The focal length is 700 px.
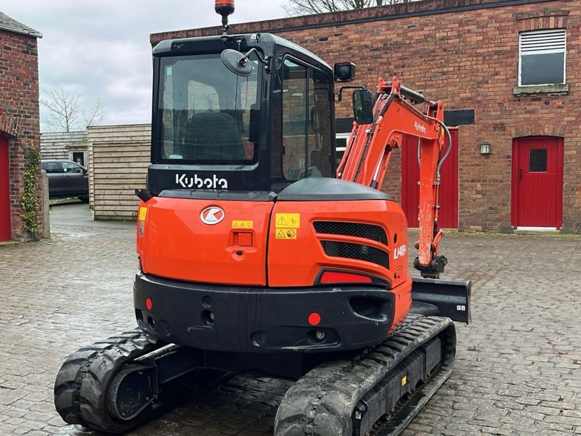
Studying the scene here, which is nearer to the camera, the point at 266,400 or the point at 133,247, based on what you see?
the point at 266,400

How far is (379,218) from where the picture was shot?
4406 millimetres

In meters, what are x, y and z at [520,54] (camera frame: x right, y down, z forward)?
(5.35, -3.80, 16.43)

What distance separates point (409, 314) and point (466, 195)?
38.5ft

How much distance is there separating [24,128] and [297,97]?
11.8 meters

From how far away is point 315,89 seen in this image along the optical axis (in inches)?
197

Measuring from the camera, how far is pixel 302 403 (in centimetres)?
393

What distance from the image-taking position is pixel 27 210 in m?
15.2

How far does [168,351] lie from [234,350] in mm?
893

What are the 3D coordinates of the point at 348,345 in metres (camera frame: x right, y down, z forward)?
(0.35, 0.77, 4.25)

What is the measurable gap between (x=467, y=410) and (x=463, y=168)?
12511 millimetres

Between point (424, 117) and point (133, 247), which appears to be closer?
point (424, 117)

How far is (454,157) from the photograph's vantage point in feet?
56.5

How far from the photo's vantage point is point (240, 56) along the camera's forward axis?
427cm

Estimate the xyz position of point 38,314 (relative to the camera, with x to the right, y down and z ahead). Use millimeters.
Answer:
(-3023, 1152, 8301)

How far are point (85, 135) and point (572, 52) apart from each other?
25.4 meters

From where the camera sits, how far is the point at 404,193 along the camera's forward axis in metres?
17.7

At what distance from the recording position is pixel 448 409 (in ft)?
16.9

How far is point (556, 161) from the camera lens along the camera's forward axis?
16.3 meters

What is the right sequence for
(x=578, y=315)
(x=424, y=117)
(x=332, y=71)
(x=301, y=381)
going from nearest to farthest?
(x=301, y=381)
(x=332, y=71)
(x=424, y=117)
(x=578, y=315)

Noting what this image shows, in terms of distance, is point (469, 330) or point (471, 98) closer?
point (469, 330)

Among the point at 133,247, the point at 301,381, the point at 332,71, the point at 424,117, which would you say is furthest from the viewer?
the point at 133,247

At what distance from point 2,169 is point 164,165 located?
1143cm
